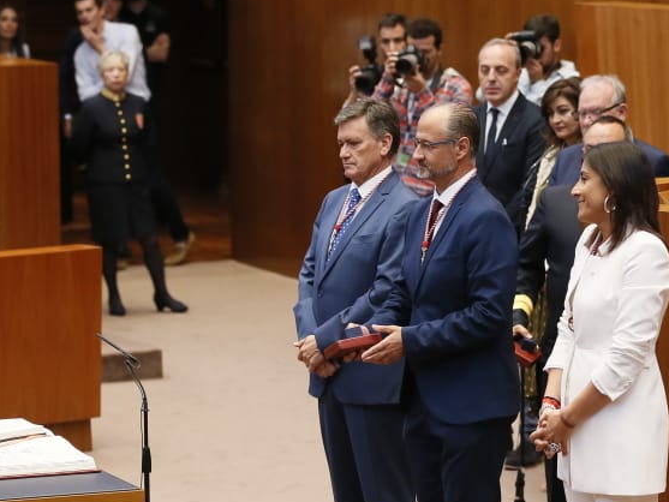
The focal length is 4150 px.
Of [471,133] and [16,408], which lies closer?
[471,133]

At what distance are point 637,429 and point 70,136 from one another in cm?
1136

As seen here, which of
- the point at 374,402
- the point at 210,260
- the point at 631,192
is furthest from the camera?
the point at 210,260

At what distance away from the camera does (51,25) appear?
99.2 feet

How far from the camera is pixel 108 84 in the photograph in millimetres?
20206

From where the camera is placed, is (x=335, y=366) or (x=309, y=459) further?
(x=309, y=459)

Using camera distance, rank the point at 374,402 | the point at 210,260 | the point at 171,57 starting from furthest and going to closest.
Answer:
the point at 171,57 → the point at 210,260 → the point at 374,402

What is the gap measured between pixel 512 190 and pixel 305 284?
3.64 metres

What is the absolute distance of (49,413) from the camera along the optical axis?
15.4 metres

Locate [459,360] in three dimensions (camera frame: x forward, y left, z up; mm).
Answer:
(10515, -316, -278)

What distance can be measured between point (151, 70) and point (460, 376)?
13946 mm

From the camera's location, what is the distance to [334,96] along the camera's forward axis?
2234 centimetres

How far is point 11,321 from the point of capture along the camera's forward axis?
15.3 m

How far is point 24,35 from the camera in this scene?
29397 mm

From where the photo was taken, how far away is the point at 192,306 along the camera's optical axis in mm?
21207

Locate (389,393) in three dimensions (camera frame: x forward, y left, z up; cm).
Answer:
(1088, -14, -37)

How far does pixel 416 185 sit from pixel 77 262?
255 centimetres

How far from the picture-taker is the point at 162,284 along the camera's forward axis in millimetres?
20504

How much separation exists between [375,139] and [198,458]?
14.3ft

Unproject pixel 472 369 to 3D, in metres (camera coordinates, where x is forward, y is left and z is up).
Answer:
(10.51, -0.35, -0.30)

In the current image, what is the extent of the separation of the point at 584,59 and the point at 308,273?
5.56 m

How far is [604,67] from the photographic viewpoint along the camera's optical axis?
1685 cm
